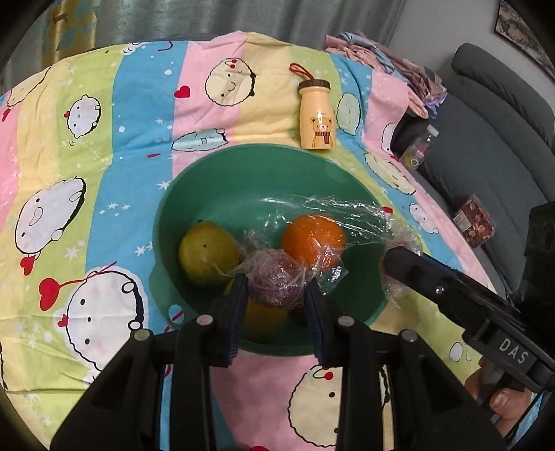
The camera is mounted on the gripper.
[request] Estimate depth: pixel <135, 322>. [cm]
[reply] 14.8 centimeters
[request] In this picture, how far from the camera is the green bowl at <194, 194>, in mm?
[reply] 194 millimeters
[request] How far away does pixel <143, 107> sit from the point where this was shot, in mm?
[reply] 263 millimeters
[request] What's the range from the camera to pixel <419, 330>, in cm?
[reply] 19.8 centimeters
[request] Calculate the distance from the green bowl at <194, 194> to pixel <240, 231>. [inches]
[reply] 2.6 inches
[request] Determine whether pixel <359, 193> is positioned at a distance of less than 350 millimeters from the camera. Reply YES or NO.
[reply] YES
